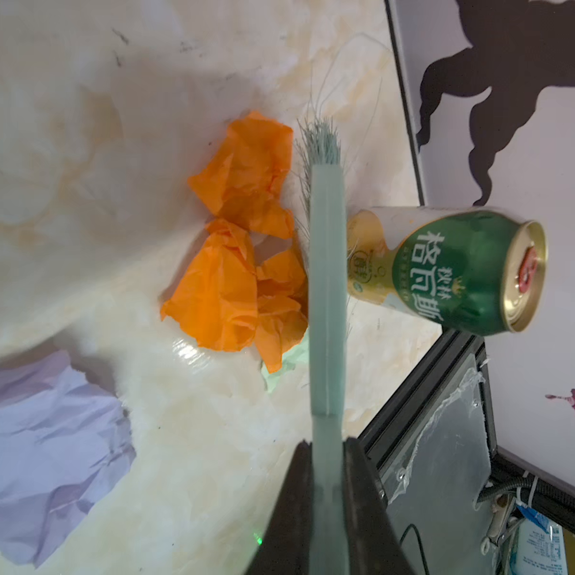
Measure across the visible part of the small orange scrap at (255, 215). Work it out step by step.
True size ≈ 11.8 cm
Edge pixels: (227, 350), (275, 121)
Size in pixels = √((275 − 227)² + (350 − 121)²) = 234 px
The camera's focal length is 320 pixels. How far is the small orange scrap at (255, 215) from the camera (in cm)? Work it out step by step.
Distance from the camera = focal length × true size / size in pixels = 320 × 11.8 / 234 = 16.1 cm
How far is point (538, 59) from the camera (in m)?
0.24
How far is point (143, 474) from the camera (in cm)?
16.7
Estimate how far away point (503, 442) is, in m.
0.49
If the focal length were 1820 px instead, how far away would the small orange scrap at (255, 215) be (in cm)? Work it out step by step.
Distance from the camera = focal length × true size / size in pixels = 1820 × 11.8 / 234 = 91.8 cm
